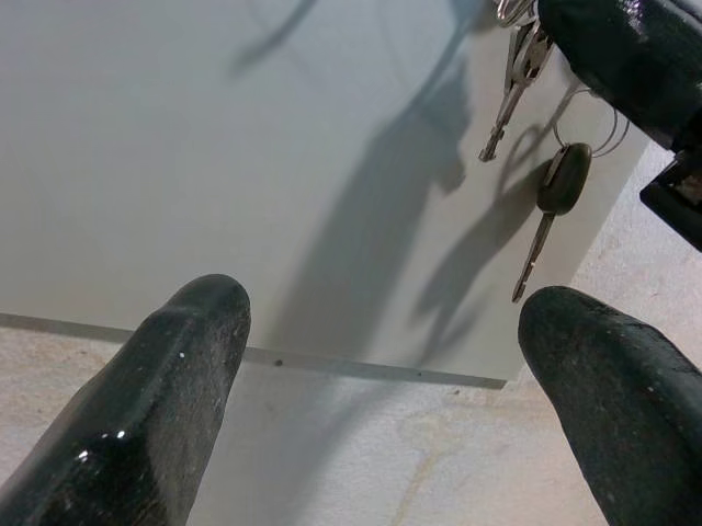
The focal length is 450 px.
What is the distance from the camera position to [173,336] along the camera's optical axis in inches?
2.73

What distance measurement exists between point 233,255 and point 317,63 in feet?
0.27

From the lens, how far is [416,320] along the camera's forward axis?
23.0 cm

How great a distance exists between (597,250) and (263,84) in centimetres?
20.4

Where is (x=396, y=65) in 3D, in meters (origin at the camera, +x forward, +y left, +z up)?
(0.171, -0.016, 0.077)

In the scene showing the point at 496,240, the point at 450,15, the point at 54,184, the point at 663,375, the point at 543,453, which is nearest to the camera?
the point at 663,375

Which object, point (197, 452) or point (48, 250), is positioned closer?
point (197, 452)

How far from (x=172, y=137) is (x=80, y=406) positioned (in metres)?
0.12

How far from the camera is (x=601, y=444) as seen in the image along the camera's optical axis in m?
0.07

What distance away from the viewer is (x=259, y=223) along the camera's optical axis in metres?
0.18

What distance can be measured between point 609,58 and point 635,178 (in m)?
0.13

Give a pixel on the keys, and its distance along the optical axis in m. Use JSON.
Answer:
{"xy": [564, 181], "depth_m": 0.197}

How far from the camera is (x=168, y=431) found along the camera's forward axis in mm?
62

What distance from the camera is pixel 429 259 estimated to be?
8.46 inches

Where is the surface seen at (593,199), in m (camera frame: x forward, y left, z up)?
(0.234, -0.126, 0.034)

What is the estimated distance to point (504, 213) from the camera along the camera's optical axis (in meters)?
0.22

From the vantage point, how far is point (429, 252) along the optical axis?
21.3 centimetres

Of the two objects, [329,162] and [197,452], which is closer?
[197,452]
